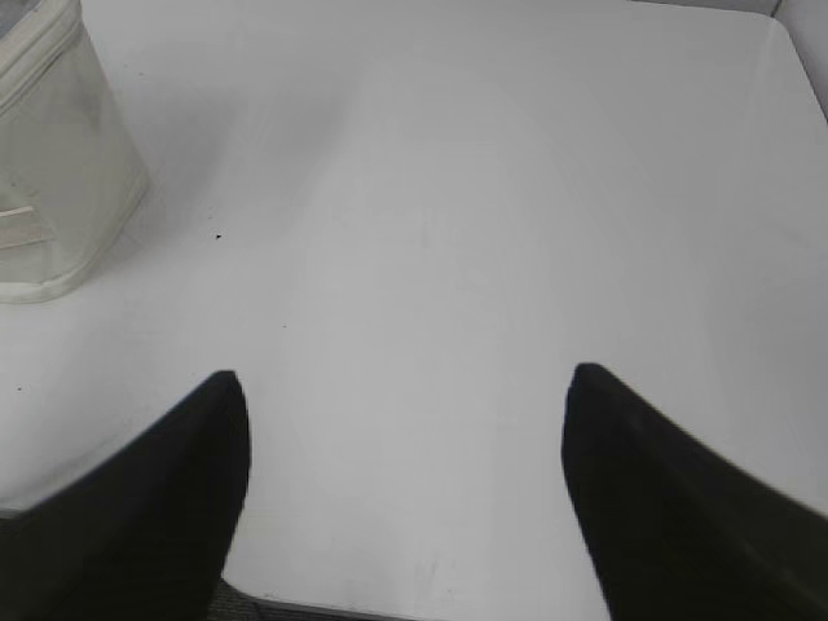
Q: Give the along-axis distance from the fingertip plane to the bag at (51,167). [centimeters]
A: Still 24.4 cm.
Q: Do I correct left or right to get aligned with the bag at (51,167)?
A: Easy: left.
